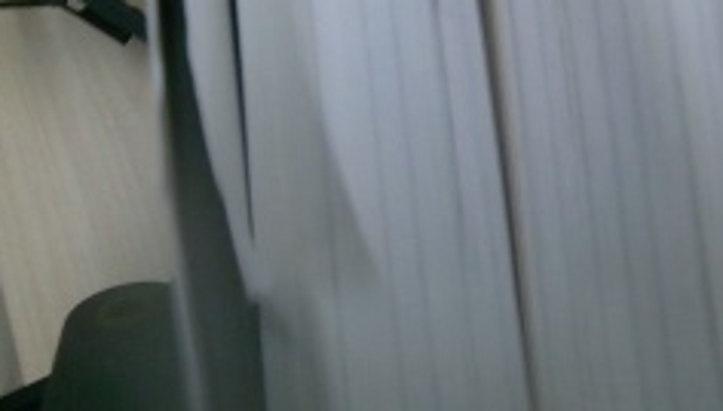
<question>I'm checking: the spot at x=151, y=262 further than 30 inches from the camera?</question>
<answer>no</answer>
<question>If you stretched a string from the spot at x=93, y=62 straight to the spot at x=151, y=262, how long would it be? (Unit: inches) A rough figure will do. Tell me briefly.</question>
<answer>Between the spot at x=93, y=62 and the spot at x=151, y=262, the distance is 3 inches.</answer>
<question>How far does the spot at x=93, y=62 lie from the point of view of this shot? (Unit: inches) A rough figure will do. Tell me briefly.</question>
<answer>In camera coordinates, the spot at x=93, y=62 has a depth of 11 inches.</answer>
<question>From the camera's point of view, is the spot at x=145, y=133 more than 5 inches away?</question>
<answer>yes</answer>
<question>If I drew a straight line from the spot at x=53, y=148 to the spot at x=4, y=289, how long would it be? (Unit: inches) A rough figure will do. Tell me briefly.</question>
<answer>The estimated distance from the spot at x=4, y=289 to the spot at x=53, y=148 is 2 inches.</answer>
<question>I'd like the distance from the camera to the spot at x=4, y=289. (Unit: inches) A rough figure will do. Tell me briefly.</question>
<answer>The estimated depth of the spot at x=4, y=289 from the camera is 11 inches.</answer>
<question>Estimate how far from the lens the spot at x=53, y=148 is. (Unit: inches) A rough figure will do. Tell me briefly.</question>
<answer>The spot at x=53, y=148 appears at a camera distance of 11 inches.</answer>
<question>Compute the depth of the spot at x=148, y=256 in camera coordinates. (Unit: inches) A rough figure will do. Tell me briefly.</question>
<answer>The estimated depth of the spot at x=148, y=256 from the camera is 11 inches.</answer>
